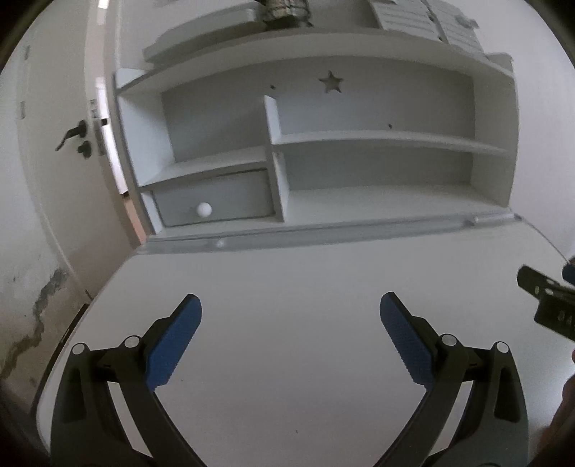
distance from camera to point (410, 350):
3in
